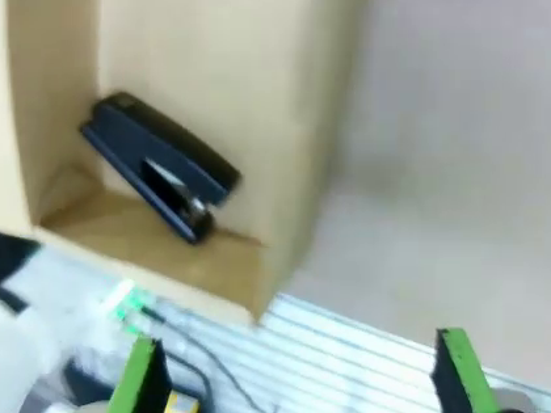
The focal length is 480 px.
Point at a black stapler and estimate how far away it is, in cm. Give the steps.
Pixel: (168, 164)
Edges: (134, 187), (189, 132)
Size in the image = sqrt((189 - 134)^2 + (187 - 132)^2) = 78 px
True size ≈ 5.5 cm
Distance = focal length * true size / size in the image = 480 * 5.5 / 78 = 33.8 cm
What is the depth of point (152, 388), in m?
0.123
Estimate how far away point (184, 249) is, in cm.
32.3
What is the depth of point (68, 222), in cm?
33.0
